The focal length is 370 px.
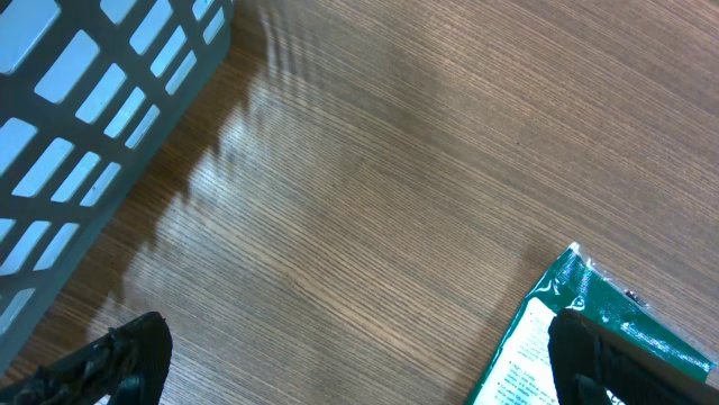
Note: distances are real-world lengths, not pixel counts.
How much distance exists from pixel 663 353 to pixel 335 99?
29.2cm

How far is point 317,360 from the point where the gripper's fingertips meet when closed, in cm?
15.6

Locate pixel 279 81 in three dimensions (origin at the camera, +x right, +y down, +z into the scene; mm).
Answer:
(-59, -88, 262)

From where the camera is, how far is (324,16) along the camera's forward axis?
0.275 metres

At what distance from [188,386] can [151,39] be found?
0.196m

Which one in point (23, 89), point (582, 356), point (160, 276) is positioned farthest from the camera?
point (160, 276)

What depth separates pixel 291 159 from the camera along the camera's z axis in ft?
0.831

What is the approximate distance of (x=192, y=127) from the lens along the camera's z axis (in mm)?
250

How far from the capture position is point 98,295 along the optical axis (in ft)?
0.744

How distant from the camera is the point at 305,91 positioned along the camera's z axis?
263 mm

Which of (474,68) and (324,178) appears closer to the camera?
(324,178)

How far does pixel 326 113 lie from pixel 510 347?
202 millimetres

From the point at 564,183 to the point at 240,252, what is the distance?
0.238 m

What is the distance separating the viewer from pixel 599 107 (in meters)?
0.285

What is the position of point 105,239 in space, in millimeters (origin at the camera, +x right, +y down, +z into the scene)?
(-164, 23, 233)

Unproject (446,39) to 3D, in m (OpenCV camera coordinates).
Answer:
(0.067, -0.127, 0.282)

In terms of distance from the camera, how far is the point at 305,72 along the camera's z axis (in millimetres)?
265

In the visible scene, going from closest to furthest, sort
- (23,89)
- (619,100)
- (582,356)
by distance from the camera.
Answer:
(582,356)
(23,89)
(619,100)

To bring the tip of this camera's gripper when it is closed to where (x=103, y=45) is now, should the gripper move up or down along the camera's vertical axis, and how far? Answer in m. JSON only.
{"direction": "up", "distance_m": 0.094}

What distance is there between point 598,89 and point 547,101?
0.151ft

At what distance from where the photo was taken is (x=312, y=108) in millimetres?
261

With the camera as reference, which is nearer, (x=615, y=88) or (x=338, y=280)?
(x=338, y=280)

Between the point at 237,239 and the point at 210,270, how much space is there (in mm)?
26

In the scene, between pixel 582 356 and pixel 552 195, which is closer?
pixel 582 356

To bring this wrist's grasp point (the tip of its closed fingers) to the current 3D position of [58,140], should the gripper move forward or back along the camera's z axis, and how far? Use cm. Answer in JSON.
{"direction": "forward", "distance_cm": 4.7}

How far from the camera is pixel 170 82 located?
19.7 centimetres

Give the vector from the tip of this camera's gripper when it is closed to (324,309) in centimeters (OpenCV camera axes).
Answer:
(-2.3, 3.6, 14.4)
